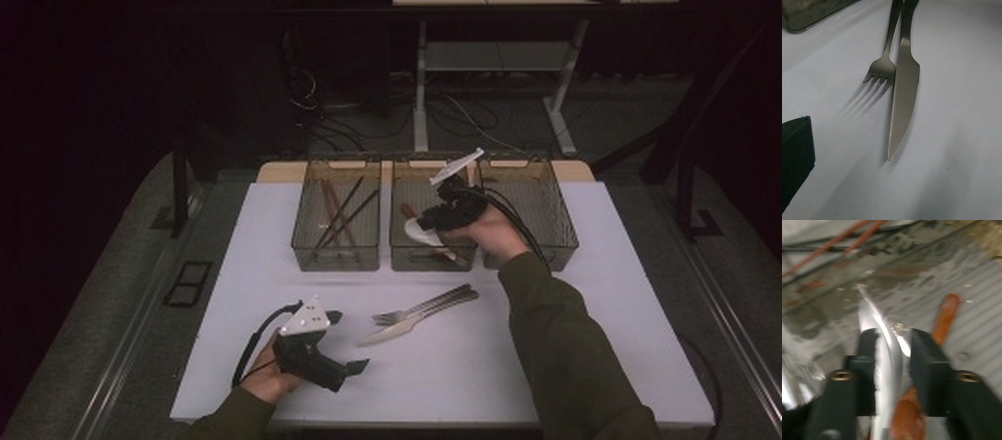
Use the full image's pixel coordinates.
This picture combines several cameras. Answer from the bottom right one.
What's the depth to the surface at (825, 372) in millimetres? Answer in JSON. -> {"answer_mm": 178}
The surface at (866, 368): more than 120 mm from the lens or not? Answer in JSON. -> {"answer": false}
Measure the straight-line distance from the surface at (866, 368) to the wooden spoon at (942, 317). Answer in millimetres. Answer in JSON. -> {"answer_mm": 144}
